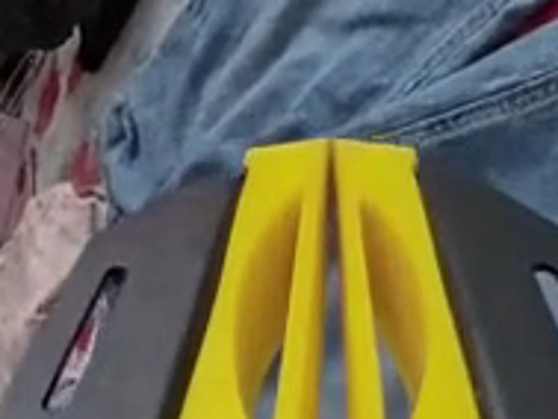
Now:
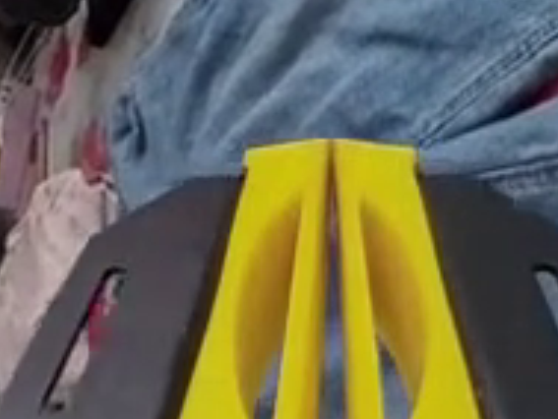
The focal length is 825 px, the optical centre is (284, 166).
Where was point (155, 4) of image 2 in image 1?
[147, 26]
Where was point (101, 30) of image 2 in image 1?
[93, 57]
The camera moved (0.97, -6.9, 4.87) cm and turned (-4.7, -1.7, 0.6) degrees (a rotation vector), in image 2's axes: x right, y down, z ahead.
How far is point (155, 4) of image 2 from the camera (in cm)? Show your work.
Match in image 1: (147, 26)
Lens distortion: small
Without the rotation = (147, 26) rotated by (4.7, 1.7, -0.6) degrees = (168, -43)
Shift in y = -43 - 4 = -47 px
Pixels from centre = -43 - 166 = -209 px
Depth = (focal length × move down - pixels from centre × move ahead) / shift = (825 × (-6.9) - (-209) × 4.87) / (-47) = (-5692.5 - (-1017.83)) / (-47) = -4674.67 / (-47) = 99.5 cm
